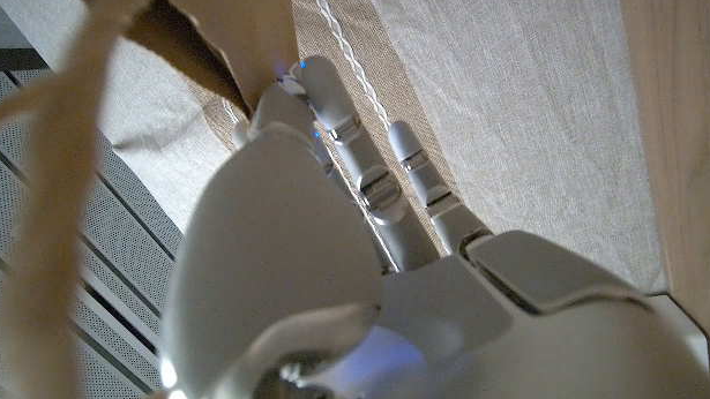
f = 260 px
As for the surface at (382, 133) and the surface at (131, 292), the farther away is the surface at (131, 292).
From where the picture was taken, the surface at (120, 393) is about 92.3 cm away.
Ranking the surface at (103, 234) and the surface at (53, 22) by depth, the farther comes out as the surface at (103, 234).
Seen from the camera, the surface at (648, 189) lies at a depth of 36.3 cm.
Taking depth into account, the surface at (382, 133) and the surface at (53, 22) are 63.1 cm apart.
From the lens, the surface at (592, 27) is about 30.6 cm away.
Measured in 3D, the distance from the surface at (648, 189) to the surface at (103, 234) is 160.5 cm.
